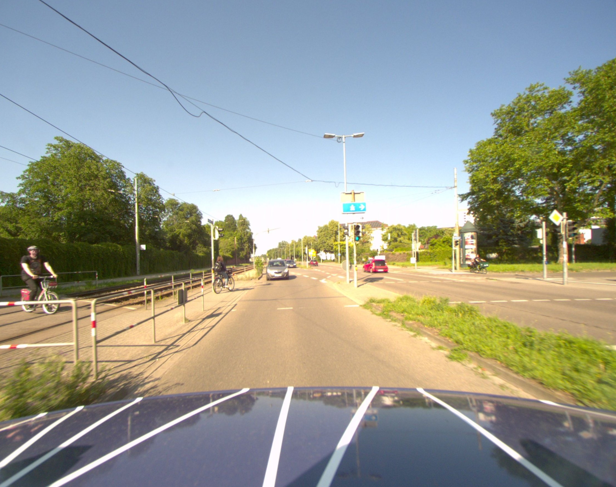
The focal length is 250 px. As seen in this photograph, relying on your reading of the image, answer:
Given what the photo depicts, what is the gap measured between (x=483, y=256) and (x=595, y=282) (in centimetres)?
3160

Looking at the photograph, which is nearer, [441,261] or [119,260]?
[119,260]

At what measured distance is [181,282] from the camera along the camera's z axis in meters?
19.3

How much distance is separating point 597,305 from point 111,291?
21.2 metres

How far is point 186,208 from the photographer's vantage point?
5010 centimetres

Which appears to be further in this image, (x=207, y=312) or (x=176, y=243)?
(x=176, y=243)

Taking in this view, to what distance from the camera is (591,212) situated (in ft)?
86.1

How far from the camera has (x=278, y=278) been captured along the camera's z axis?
18.0m

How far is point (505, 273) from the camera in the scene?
2339 cm

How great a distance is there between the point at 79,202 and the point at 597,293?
126 feet

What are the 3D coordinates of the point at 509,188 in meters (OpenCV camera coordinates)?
(25.84, -6.91, 35.16)

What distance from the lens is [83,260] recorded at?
19.0m

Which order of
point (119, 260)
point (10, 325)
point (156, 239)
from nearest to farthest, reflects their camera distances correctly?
point (10, 325)
point (119, 260)
point (156, 239)

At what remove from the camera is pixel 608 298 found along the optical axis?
391 inches

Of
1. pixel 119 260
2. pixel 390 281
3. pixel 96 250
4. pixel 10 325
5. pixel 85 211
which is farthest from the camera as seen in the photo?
pixel 85 211

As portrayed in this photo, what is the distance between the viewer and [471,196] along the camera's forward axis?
33.8 metres

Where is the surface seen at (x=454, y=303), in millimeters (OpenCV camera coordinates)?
(5036, 2097, 8995)

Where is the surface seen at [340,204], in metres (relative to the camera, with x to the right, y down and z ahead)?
(1.51, -1.85, 12.53)

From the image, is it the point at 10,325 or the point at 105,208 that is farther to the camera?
the point at 105,208

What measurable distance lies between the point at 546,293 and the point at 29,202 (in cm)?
4586

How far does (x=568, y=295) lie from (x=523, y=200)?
69.9 feet

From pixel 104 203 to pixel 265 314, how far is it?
26865mm

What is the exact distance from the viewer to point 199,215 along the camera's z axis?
51.6 m
